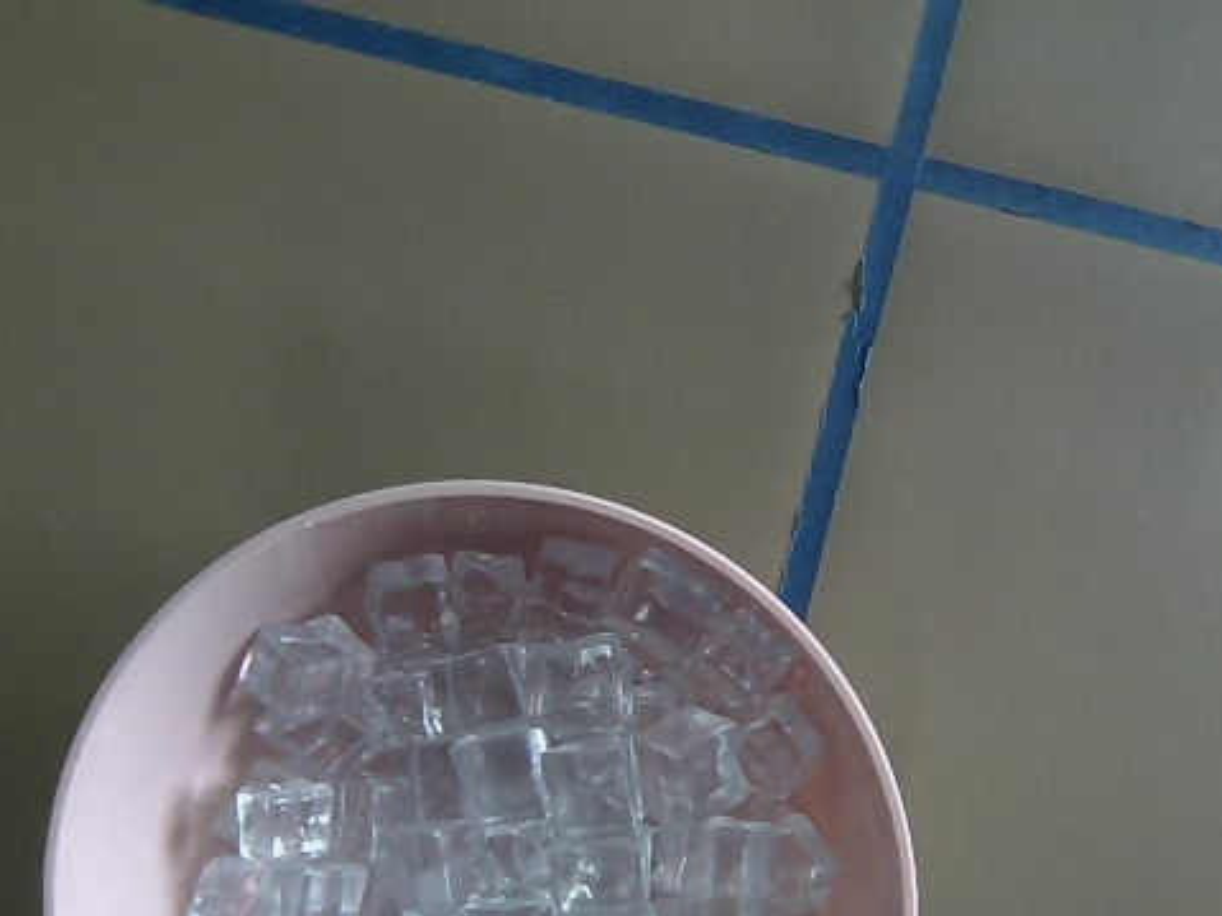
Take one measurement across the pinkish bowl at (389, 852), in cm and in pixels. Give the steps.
True size ≈ 20.0 cm
Edges: (47, 852), (909, 852)
Size in pixels = 909 − 47 = 862 px
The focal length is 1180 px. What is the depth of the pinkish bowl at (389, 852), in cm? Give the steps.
Depth = focal length × true size ÷ size in pixels = 1180 × 20.0 ÷ 862 = 27.4 cm
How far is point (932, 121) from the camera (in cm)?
35.3
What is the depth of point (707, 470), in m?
0.363
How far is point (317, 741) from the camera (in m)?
0.315
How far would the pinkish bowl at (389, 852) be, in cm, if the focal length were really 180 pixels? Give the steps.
Depth = focal length × true size ÷ size in pixels = 180 × 20.0 ÷ 862 = 4.2 cm
